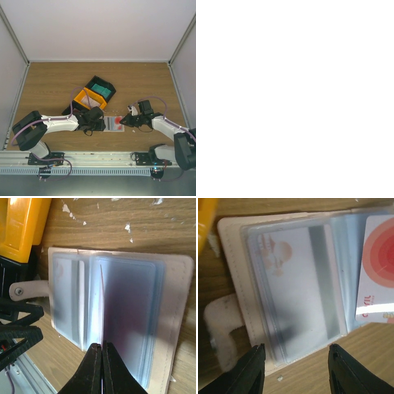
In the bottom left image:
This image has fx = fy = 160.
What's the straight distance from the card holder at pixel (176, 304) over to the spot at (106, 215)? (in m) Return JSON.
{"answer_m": 0.086}

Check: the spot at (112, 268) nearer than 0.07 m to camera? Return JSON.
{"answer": false}

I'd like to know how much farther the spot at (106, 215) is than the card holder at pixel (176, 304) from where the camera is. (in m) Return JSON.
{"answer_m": 0.033}

